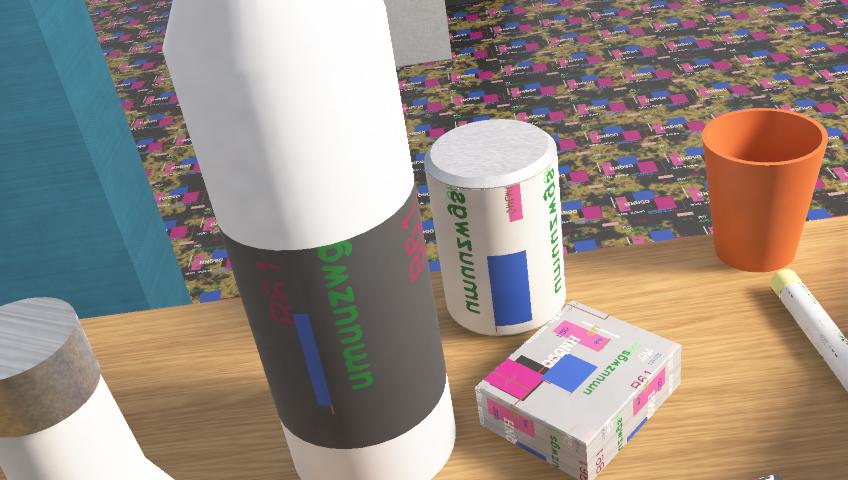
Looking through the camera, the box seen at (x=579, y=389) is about 0.453 m away.
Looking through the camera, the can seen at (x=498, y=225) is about 0.488 m away.
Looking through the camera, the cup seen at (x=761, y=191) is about 0.514 m away.
